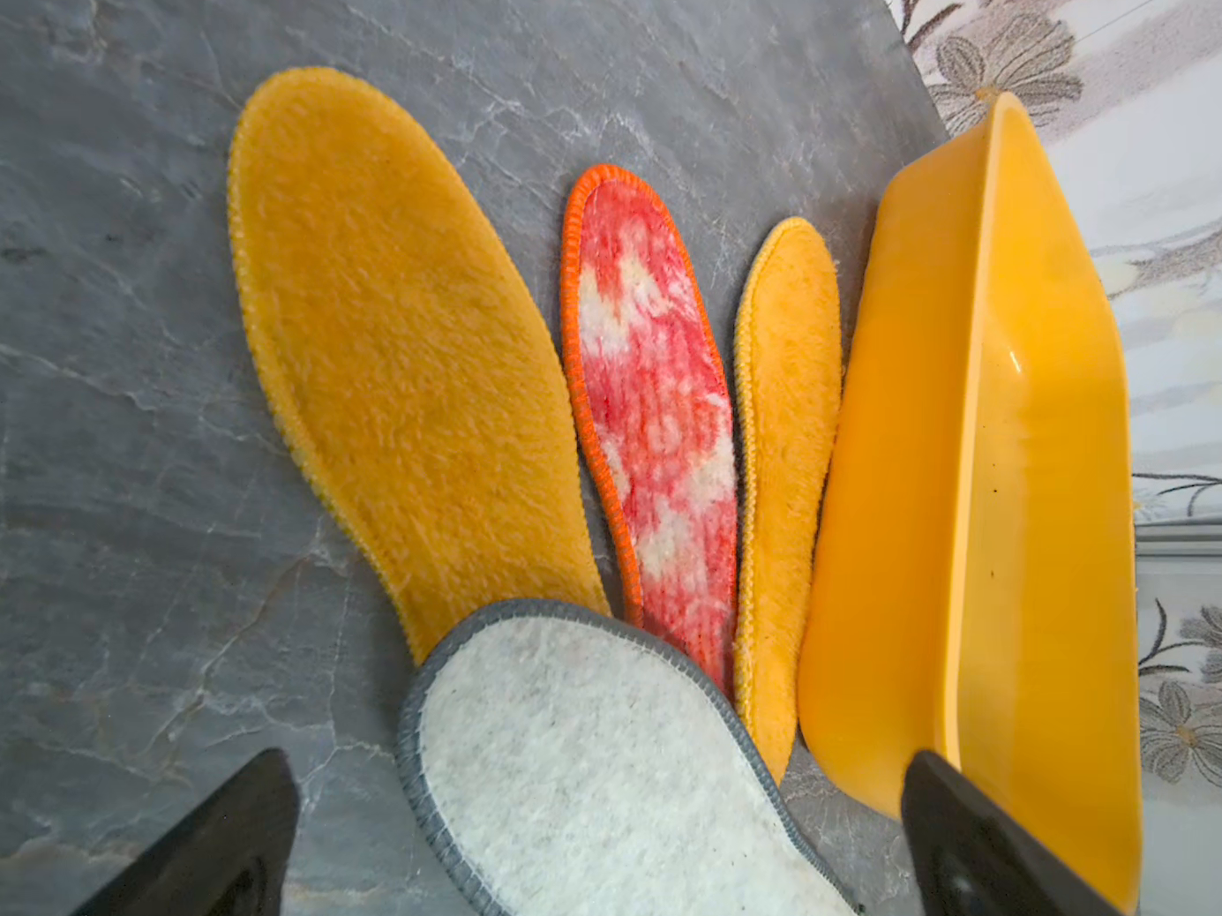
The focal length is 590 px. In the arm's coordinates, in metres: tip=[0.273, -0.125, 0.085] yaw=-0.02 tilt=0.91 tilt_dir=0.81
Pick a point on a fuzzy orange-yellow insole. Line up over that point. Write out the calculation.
Fuzzy orange-yellow insole: at (402, 368)
Going straight down, the gripper lands at: (446, 713)
Gap right in the picture ~ -0.010 m
Gap up in the picture ~ 0.078 m
Picture right, in the arm's axes = (cos(yaw), sin(yaw)) = (cos(-0.02), sin(-0.02)) = (1.000, -0.020)
Picture up, in the arm's axes = (-sin(yaw), cos(yaw)) = (0.020, 1.000)
Move = gap right * picture right + gap up * picture up = -0.010 * (1.000, -0.020) + 0.078 * (0.020, 1.000) = (-0.008, 0.078) m
Target = tip + move = (0.273, -0.125) + (-0.008, 0.078) = (0.265, -0.047) m
Length of the move = sqrt((-0.008)**2 + 0.078**2) = 0.078 m
Lined up before moving (within 0.02 m)? 0.078 >= 0.02, so no
